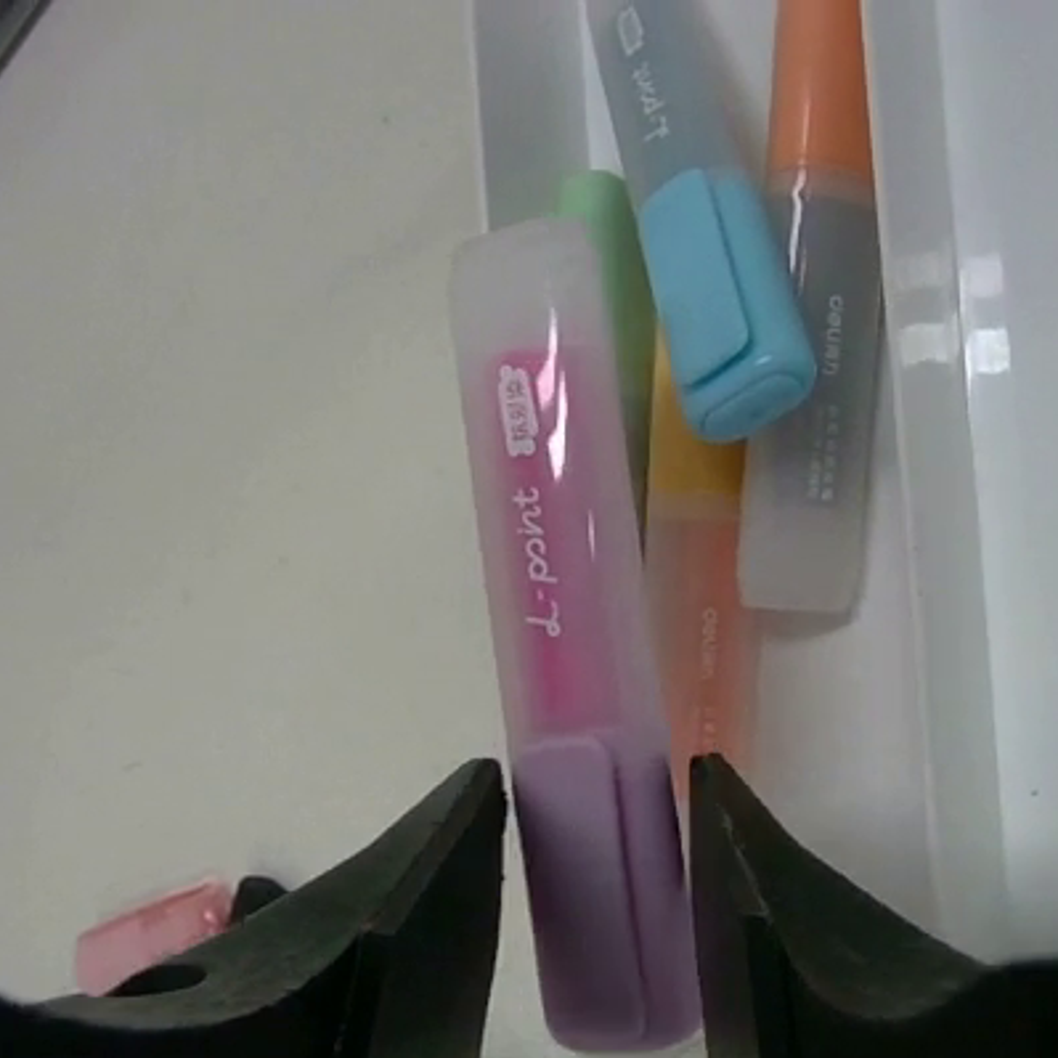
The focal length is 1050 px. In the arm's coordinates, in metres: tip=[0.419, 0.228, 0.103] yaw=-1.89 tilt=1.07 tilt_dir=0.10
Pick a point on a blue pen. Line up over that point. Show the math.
Blue pen: pixel (743, 364)
Where the gripper would land: (820, 756)
Gap right in the image ~ 0.008 m (as if seen from straight overhead; perspective puts the point's pixel left of the landing spot)
Gap up in the image ~ 0.066 m
Image right, in the arm's axes = (cos(yaw), sin(yaw)) = (cos(-1.89), sin(-1.89)) = (-0.314, -0.949)
Image up, in the arm's axes = (-sin(yaw), cos(yaw)) = (0.949, -0.314)
Move = gap right * image right + gap up * image up = 0.008 * (-0.314, -0.949) + 0.066 * (0.949, -0.314) = (0.060, -0.028) m
Goal = tip + move = (0.419, 0.228) + (0.060, -0.028) = (0.479, 0.200) m
Length of the move = sqrt(0.060**2 + (-0.028)**2) = 0.066 m
Already lined up (within 0.02 m)? 0.066 >= 0.02, so no
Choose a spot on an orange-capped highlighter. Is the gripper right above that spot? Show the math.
Orange-capped highlighter: pixel (701, 624)
Where the gripper would land: (820, 756)
Gap right in the image ~ -0.018 m
Gap up in the image ~ 0.026 m
Image right, in the arm's axes = (cos(yaw), sin(yaw)) = (cos(-1.89), sin(-1.89)) = (-0.314, -0.949)
Image up, in the arm's axes = (-sin(yaw), cos(yaw)) = (0.949, -0.314)
Move = gap right * image right + gap up * image up = -0.018 * (-0.314, -0.949) + 0.026 * (0.949, -0.314) = (0.030, 0.009) m
Goal = tip + move = (0.419, 0.228) + (0.030, 0.009) = (0.449, 0.237) m
Length of the move = sqrt(0.030**2 + 0.009**2) = 0.031 m
Lined up (within 0.02 m)? 0.031 >= 0.02, so no
